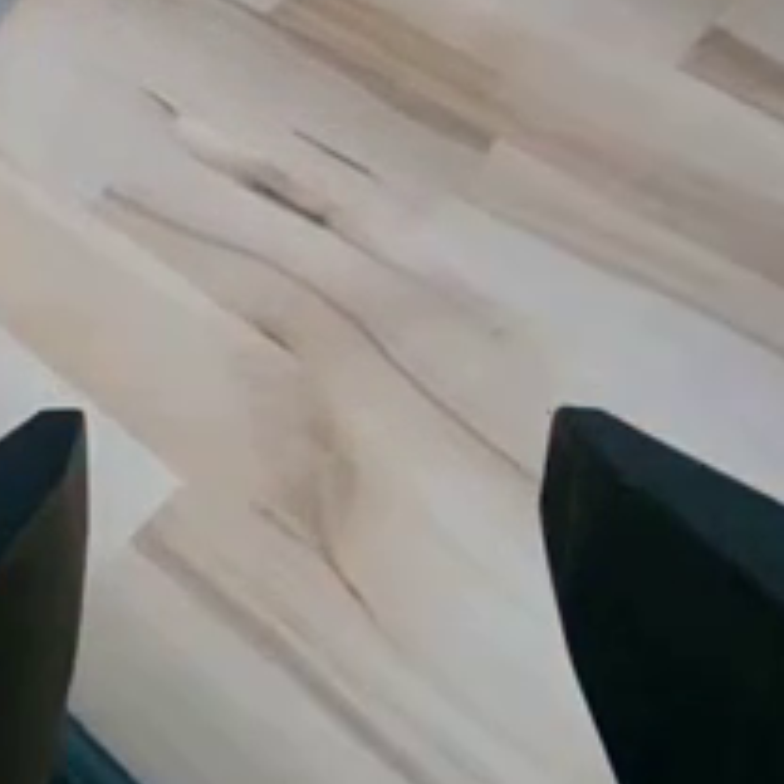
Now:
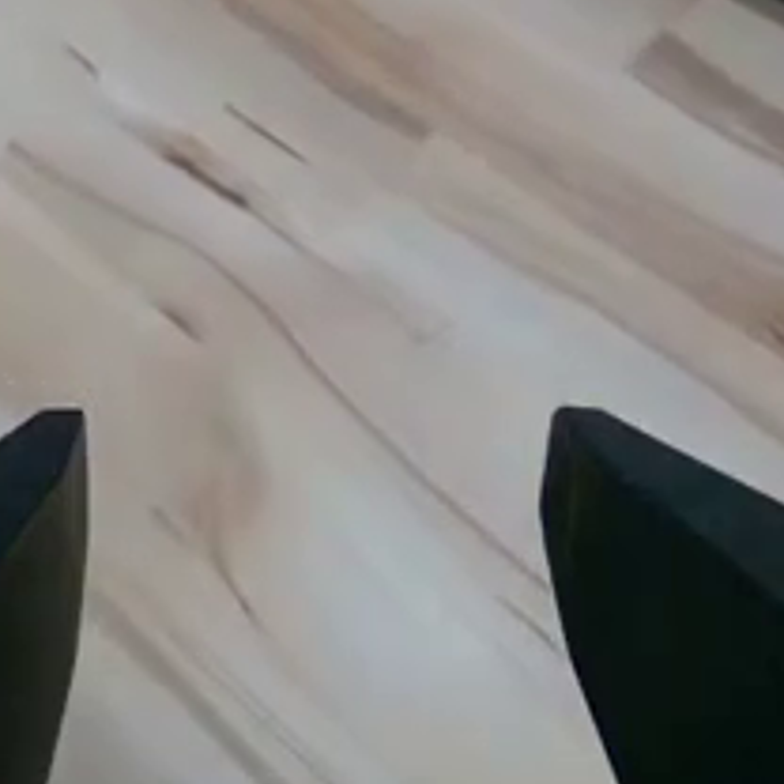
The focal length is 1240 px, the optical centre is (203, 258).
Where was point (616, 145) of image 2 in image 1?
[672, 136]
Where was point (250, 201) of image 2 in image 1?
[329, 220]
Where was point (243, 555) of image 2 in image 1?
[346, 544]
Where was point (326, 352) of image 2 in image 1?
[410, 353]
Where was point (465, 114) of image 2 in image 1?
[526, 122]
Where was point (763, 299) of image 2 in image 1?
out of view
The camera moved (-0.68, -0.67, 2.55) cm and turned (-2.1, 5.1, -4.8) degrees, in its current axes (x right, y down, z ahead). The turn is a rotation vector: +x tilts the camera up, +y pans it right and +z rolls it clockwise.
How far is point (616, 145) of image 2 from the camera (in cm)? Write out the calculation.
Same point in image 1: (672, 136)
Lens distortion: small
With the camera's turn undone = (672, 136) rotated by (2.1, -5.1, 4.8) degrees = (561, 128)
Disparity in x = 561 − 616 = -55 px
Pixels from centre = 561 − 203 = 358 px
Depth = (focal length × move right − pixels from centre × move ahead) ÷ disparity = (1240 × (-0.68) − 358 × 2.55) ÷ (-55) = (-843.2 − 912.9) ÷ (-55) = -1756.1 ÷ (-55) = 31.9 cm
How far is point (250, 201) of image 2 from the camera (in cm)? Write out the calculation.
Same point in image 1: (329, 220)
Lens distortion: small
With the camera's turn undone = (329, 220) rotated by (2.1, -5.1, 4.8) degrees = (223, 181)
Disparity in x = 223 − 250 = -27 px
Pixels from centre = 223 − 203 = 20 px
Depth = (focal length × move right − pixels from centre × move ahead) ÷ disparity = (1240 × (-0.68) − 20 × 2.55) ÷ (-27) = (-843.2 − 51) ÷ (-27) = -894.2 ÷ (-27) = 33.1 cm
